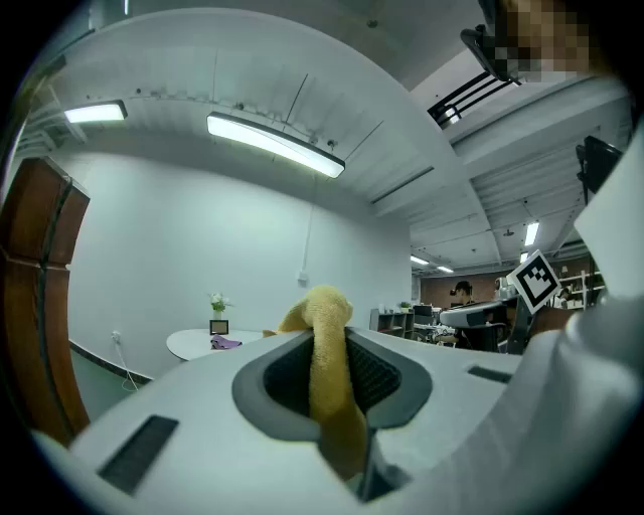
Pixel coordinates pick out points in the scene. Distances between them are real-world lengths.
How far is the spot at (270, 149) from the spot at (274, 226)?
0.70 m
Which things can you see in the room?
There is a yellow plush-looking object, a white table with a flower vase, a small dark frame and a purple cloth on it, brown wooden cabinets, ceiling lights, and office furniture in the background.
Is the distance from the camera to the cloth near (328, 372) greater than the distance to the spot at (274, 226)?
No
Compute the depth of the spot at (270, 149) in camera coordinates.
1.02 m
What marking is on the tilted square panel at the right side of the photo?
It has a black and white blocky pattern, like a printed fiducial marker.
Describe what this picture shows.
A wide-angle view from a white gripper shows a fuzzy yellow object at its dark jaws, in a bright office-like room with white walls, a small white table and a work area in the background.
Find the real distance, not the image one, between the cloth near (328, 372) and the spot at (279, 149).
1.35 m
